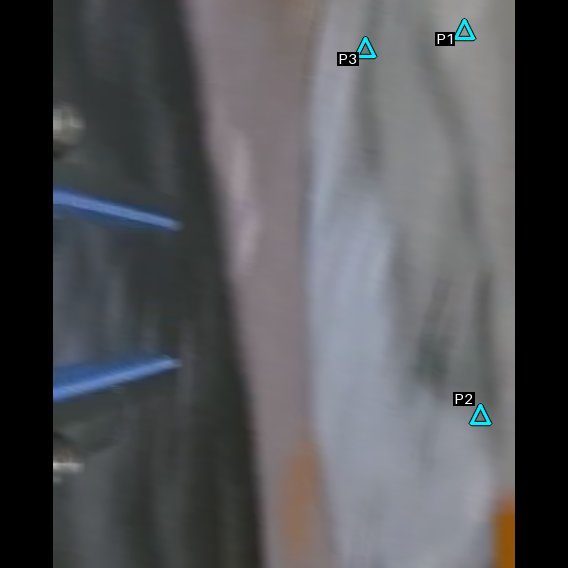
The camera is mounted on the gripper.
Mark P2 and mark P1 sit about 50.2 centimeters from each other.
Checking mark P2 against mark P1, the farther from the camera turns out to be mark P2.
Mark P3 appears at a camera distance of 51.5 centimeters.
